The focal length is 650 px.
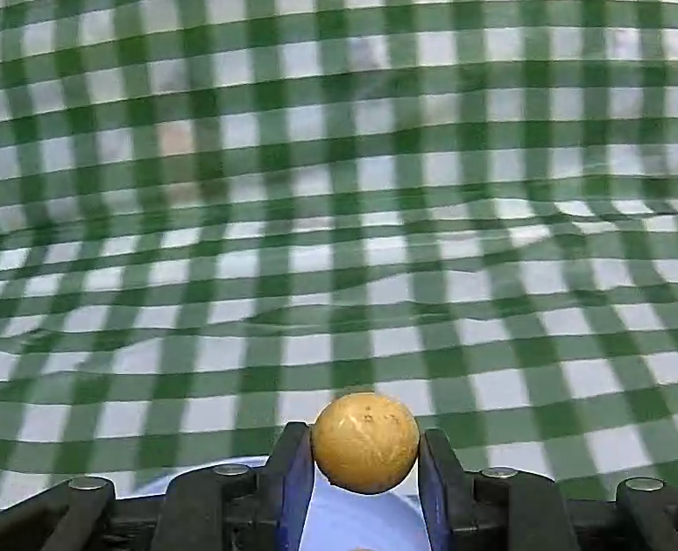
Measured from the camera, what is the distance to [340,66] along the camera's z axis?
0.579m

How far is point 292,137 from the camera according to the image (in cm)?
60.1

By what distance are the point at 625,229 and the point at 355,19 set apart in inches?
12.03

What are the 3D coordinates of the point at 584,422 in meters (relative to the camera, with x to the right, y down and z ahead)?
(0.151, 0.091, 0.376)

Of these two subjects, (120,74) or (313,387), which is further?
(120,74)

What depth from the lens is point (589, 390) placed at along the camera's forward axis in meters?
0.396

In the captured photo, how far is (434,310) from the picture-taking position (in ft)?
1.583

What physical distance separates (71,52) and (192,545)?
1.933 ft

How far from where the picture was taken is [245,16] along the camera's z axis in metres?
0.560

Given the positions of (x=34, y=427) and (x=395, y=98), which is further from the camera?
(x=395, y=98)

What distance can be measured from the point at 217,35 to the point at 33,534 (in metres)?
0.553

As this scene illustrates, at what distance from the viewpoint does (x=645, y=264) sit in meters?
0.508

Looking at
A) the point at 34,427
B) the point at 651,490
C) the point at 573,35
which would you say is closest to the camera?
the point at 651,490

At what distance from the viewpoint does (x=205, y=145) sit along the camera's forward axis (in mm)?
603

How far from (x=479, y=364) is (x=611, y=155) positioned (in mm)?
305

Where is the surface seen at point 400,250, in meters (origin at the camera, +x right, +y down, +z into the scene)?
(0.052, -0.021, 0.546)

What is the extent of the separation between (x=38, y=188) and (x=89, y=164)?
0.204 feet

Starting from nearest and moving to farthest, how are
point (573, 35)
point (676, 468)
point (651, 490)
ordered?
point (651, 490) < point (676, 468) < point (573, 35)

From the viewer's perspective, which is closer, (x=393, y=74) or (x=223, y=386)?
(x=223, y=386)

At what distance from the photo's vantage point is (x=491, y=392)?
0.405m

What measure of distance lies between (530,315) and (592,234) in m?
0.115

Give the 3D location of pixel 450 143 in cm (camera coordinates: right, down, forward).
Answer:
(10.5, -12.5, 60.4)

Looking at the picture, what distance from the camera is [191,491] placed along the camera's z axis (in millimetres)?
89
